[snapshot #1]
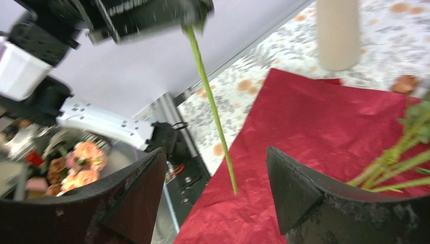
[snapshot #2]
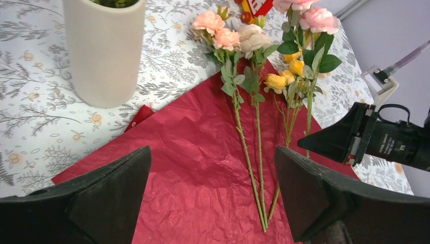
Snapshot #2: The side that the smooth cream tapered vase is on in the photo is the left.
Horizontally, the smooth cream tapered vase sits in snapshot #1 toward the right.
